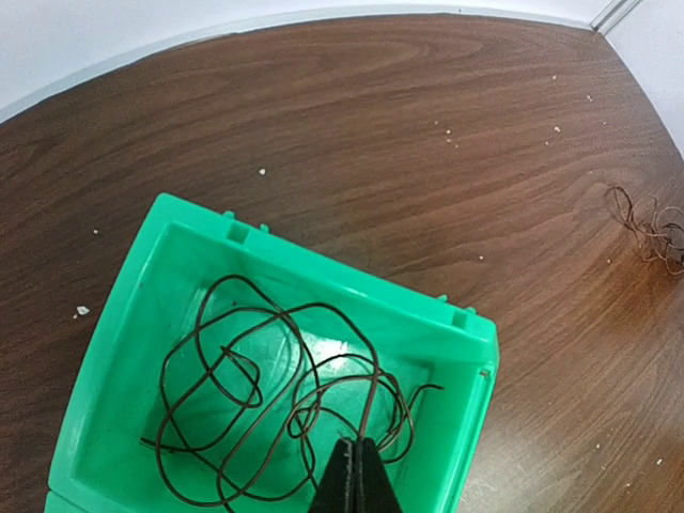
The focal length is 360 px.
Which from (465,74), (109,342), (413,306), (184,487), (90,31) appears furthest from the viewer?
(465,74)

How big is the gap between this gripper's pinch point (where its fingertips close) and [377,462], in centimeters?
1.8

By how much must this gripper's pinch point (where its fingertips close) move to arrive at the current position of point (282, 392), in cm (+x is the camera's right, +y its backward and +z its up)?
(-3.7, -8.7, -1.3)

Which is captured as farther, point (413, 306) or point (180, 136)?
point (180, 136)

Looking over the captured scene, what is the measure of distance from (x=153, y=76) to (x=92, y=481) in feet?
0.837

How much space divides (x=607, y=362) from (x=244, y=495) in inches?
11.40

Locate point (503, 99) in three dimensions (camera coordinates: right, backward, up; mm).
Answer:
(141, -286, 154)

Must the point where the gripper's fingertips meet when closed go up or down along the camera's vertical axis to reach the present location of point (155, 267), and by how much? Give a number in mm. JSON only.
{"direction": "up", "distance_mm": 53}

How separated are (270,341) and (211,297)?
0.040 metres

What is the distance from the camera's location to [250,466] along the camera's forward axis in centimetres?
16.7

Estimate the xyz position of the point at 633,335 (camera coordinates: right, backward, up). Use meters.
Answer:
(0.263, -0.260, -0.063)

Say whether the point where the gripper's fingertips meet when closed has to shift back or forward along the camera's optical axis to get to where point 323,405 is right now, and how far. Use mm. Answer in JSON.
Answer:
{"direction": "forward", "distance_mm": 93}

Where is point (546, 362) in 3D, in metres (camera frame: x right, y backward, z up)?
(0.142, -0.229, -0.069)

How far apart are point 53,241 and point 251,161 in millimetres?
139

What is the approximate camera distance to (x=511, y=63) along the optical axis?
1.008 feet

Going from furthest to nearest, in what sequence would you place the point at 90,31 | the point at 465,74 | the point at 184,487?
the point at 465,74
the point at 90,31
the point at 184,487

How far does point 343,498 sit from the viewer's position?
63 mm

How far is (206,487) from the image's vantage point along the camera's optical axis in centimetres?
15.8

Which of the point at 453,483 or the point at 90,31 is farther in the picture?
the point at 90,31

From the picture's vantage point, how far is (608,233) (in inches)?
11.02

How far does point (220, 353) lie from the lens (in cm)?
18.0

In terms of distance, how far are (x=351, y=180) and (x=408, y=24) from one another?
0.628ft

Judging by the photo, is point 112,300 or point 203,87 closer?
point 112,300

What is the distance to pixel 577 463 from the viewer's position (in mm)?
216

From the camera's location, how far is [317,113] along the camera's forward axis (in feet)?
0.767

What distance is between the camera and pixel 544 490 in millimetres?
205

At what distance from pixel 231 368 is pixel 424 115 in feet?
0.727
